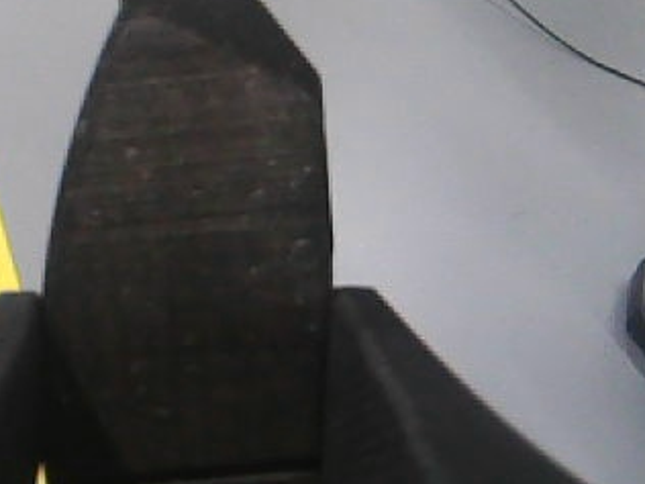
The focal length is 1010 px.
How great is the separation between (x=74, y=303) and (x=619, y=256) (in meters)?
1.600

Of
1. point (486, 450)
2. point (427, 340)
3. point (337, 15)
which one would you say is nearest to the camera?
point (486, 450)

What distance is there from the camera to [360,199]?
1625 mm

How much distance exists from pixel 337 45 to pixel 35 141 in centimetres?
62.5

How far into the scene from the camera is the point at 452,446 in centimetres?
9.4

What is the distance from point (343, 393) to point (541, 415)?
1.337m

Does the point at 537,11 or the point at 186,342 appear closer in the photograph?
the point at 186,342

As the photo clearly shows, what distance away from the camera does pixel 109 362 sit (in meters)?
0.121

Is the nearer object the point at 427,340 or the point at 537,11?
the point at 427,340

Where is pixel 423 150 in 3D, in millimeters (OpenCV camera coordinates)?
(170, -156, 1732)

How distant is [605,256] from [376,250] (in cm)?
35.8

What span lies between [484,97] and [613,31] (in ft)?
1.303

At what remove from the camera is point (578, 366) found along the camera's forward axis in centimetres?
147.6

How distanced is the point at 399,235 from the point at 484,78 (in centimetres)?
47.2

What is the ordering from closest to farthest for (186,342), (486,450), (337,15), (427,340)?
(486,450) → (186,342) → (427,340) → (337,15)

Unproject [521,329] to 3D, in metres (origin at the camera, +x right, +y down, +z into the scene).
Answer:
(0.275, 0.119, 1.501)

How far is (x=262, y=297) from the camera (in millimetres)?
123

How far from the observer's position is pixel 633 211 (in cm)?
172.4

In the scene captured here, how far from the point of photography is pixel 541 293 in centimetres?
155.9

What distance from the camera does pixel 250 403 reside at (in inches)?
5.04

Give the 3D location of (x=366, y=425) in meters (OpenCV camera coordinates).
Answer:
(0.004, 0.019, 0.108)

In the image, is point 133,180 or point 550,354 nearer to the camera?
point 133,180

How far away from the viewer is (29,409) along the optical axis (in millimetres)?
111
